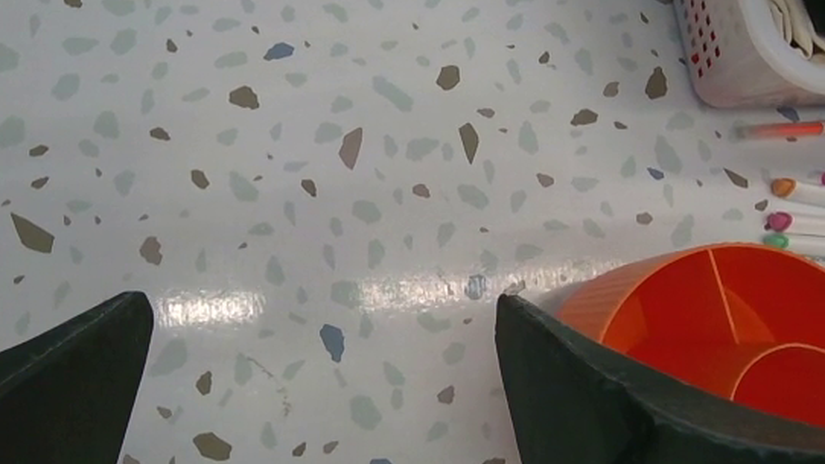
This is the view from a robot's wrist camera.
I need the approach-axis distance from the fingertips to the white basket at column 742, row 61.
About 0.192 meters
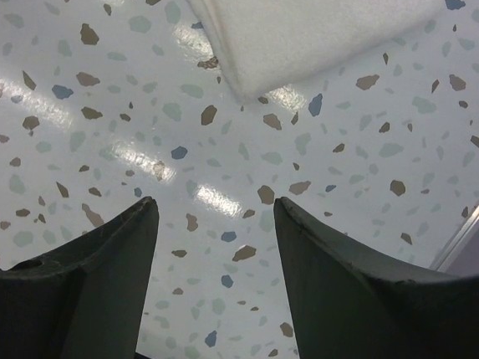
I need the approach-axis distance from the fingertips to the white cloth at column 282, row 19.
About 0.175 meters
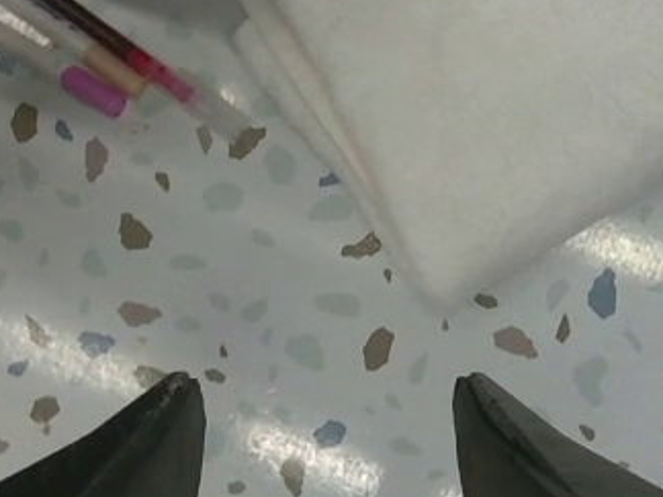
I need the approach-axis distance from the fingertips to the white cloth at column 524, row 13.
About 0.214 meters
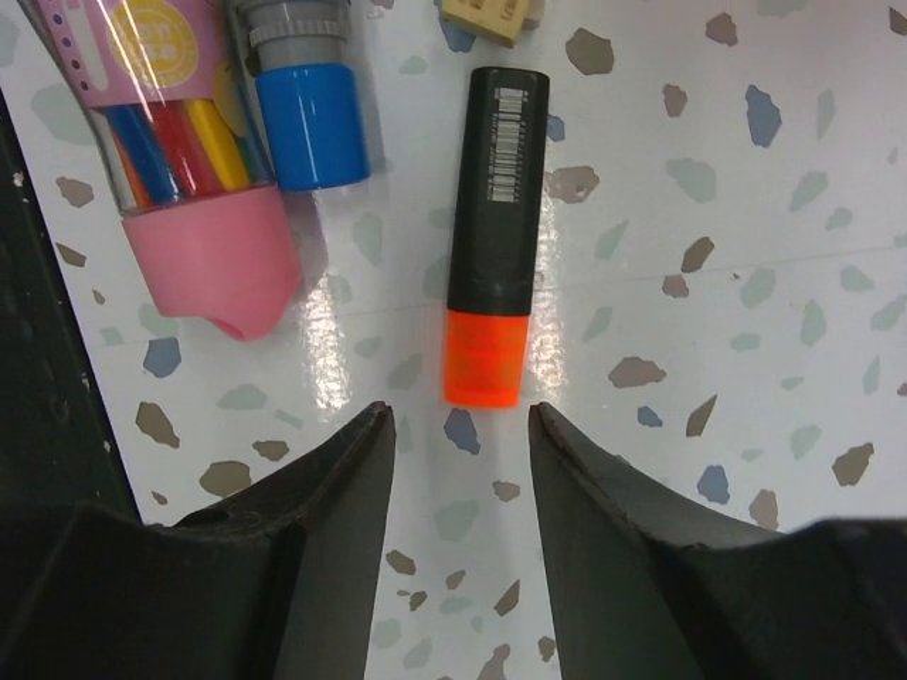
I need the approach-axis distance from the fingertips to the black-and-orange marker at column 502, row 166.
About 0.067 meters
